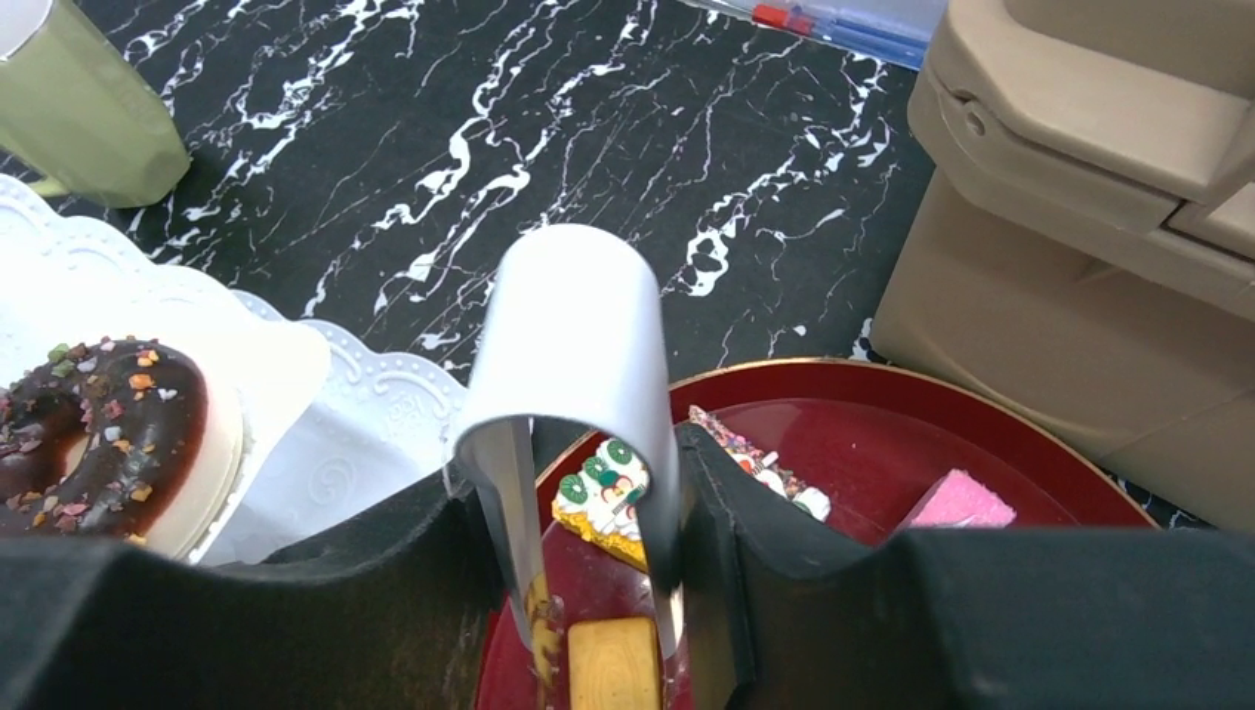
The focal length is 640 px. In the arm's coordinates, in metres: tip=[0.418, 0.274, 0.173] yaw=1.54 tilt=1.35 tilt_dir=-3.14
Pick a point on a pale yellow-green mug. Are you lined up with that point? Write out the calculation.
Pale yellow-green mug: at (89, 129)
Spot straight below the gripper: (594, 437)
Gap right in the image ≈ -0.292 m
Gap up in the image ≈ 0.217 m
Image right, in the arm's axes = (cos(yaw), sin(yaw)) = (cos(1.54), sin(1.54)) = (0.031, 1.000)
Image up, in the arm's axes = (-sin(yaw), cos(yaw)) = (-1.000, 0.031)
Move = gap right · image right + gap up · image up = -0.292 · (0.031, 1.000) + 0.217 · (-1.000, 0.031) = (-0.226, -0.285) m
Target = tip + move = (0.418, 0.274) + (-0.226, -0.285) = (0.192, -0.011) m
Length of the move = √((-0.226)² + (-0.285)²) = 0.364 m
Lined up (within 0.02 m)? 0.364 ≥ 0.02, so no
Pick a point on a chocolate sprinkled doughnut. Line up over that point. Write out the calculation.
Chocolate sprinkled doughnut: at (116, 392)
Spot straight below the gripper: (594, 437)
Gap right in the image ≈ -0.113 m
Gap up in the image ≈ 0.011 m
Image right, in the arm's axes = (cos(yaw), sin(yaw)) = (cos(1.54), sin(1.54)) = (0.031, 1.000)
Image up, in the arm's axes = (-sin(yaw), cos(yaw)) = (-1.000, 0.031)
Move = gap right · image right + gap up · image up = -0.113 · (0.031, 1.000) + 0.011 · (-1.000, 0.031) = (-0.015, -0.113) m
Target = tip + move = (0.418, 0.274) + (-0.015, -0.113) = (0.403, 0.161) m
Length of the move = √((-0.015)² + (-0.113)²) = 0.114 m
Lined up already (within 0.02 m)? 0.114 ≥ 0.02, so no
